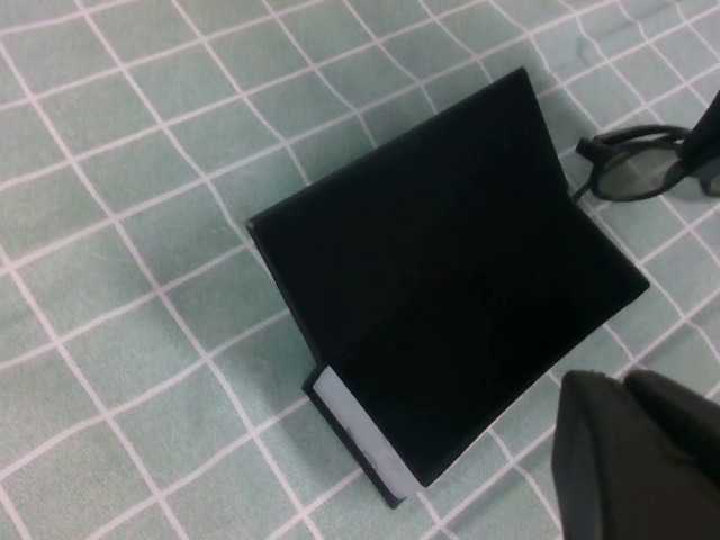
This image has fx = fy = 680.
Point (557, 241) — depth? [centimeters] 34.1 cm
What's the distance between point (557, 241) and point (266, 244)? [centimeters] 15.6 cm
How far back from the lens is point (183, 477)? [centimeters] 28.1 cm
